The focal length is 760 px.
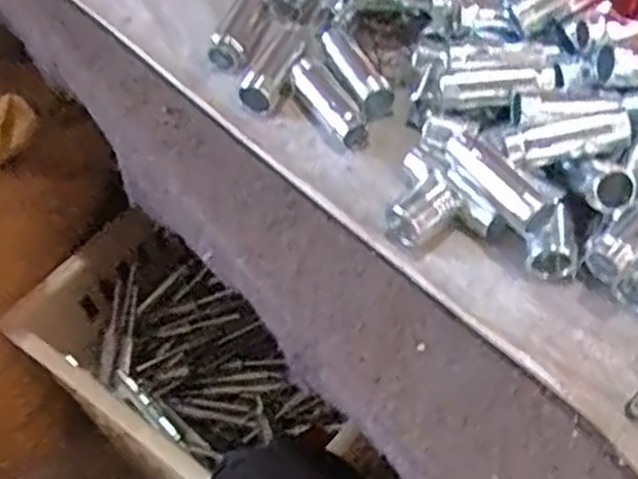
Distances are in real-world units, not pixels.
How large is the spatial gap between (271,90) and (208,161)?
6.4cm

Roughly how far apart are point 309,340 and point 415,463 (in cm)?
9.1

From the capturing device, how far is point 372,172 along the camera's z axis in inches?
18.56

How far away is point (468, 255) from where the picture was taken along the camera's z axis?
0.434 m

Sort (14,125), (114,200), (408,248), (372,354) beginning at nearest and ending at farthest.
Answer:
(372,354) → (408,248) → (14,125) → (114,200)

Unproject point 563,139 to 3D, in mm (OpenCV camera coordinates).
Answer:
(139, -57, 421)

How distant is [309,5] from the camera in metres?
0.571

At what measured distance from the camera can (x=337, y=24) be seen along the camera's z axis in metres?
0.545

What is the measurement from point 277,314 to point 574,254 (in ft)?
0.558

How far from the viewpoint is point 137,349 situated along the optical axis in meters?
0.878

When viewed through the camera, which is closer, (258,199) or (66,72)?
(258,199)

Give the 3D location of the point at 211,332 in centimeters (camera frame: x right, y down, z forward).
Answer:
(-12.2, 10.8, 89.0)

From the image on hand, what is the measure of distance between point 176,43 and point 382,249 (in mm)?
235

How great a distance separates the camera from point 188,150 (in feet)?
1.657

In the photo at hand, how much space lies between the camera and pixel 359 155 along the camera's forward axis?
0.481m

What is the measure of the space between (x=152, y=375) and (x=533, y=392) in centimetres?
56.5

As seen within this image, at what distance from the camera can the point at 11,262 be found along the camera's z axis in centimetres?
77.7

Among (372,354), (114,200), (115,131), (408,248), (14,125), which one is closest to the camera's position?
(372,354)

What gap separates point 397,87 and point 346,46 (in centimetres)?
4.5

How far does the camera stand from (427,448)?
14.54 inches

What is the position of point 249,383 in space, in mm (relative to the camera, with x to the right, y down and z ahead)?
(-79, 165, 879)

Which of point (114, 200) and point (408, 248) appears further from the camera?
point (114, 200)
